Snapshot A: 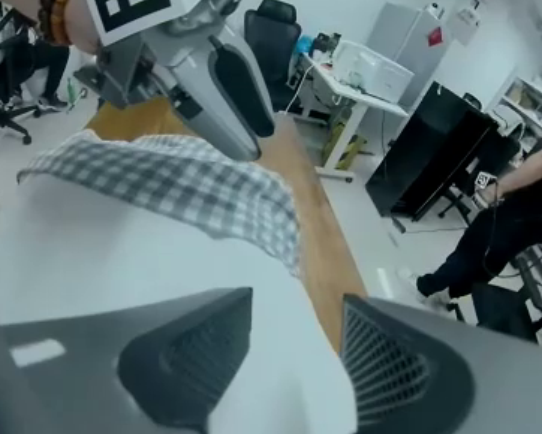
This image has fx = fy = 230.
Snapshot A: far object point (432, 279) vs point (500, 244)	Point (432, 279)
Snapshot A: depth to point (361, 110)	1.3 m
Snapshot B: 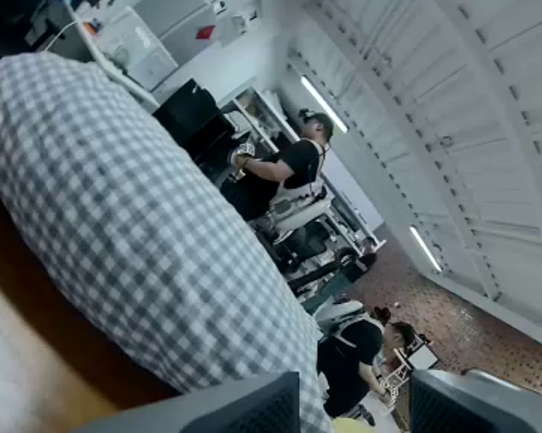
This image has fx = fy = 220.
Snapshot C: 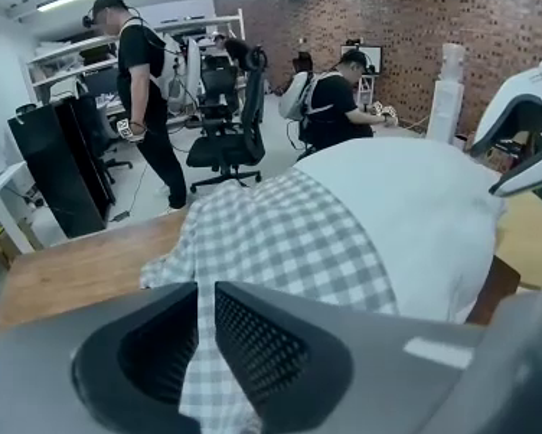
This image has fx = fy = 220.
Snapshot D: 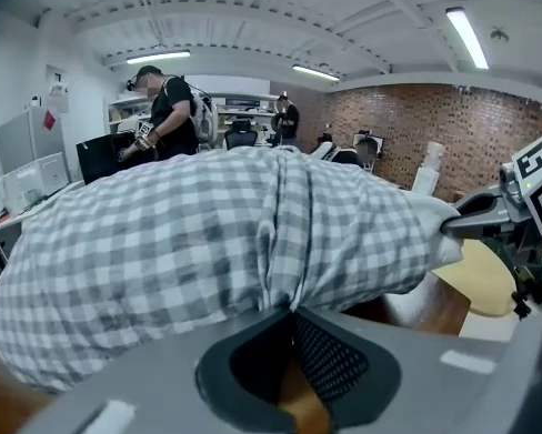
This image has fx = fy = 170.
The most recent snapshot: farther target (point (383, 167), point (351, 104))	Point (351, 104)
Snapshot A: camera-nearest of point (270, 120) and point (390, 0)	Point (270, 120)
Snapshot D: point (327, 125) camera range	4.3 m
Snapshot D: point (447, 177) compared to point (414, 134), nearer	Point (447, 177)
